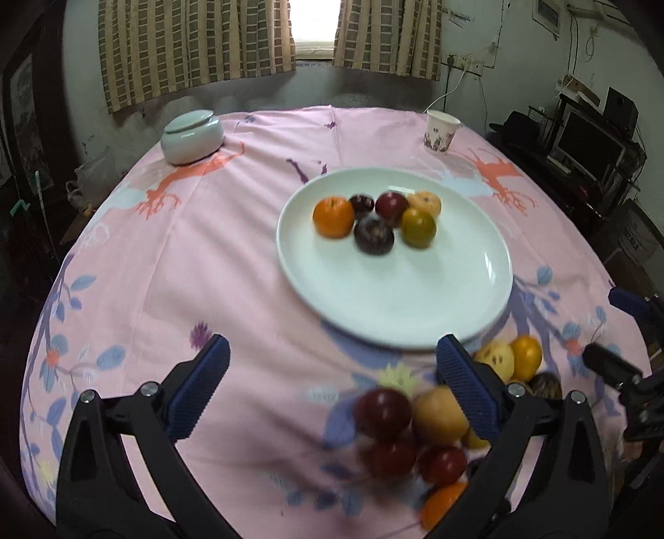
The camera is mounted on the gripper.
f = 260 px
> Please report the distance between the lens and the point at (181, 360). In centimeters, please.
18.3 cm.
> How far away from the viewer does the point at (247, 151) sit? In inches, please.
17.0 in.
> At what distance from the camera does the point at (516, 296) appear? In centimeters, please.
23.4 cm.
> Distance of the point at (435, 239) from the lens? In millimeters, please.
285 mm.
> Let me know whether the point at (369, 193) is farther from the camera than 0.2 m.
Yes.
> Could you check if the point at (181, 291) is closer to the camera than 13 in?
Yes.
